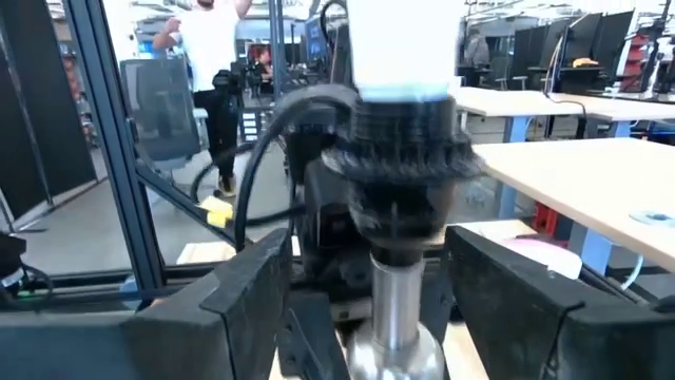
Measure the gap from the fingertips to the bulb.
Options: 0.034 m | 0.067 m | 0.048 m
0.067 m
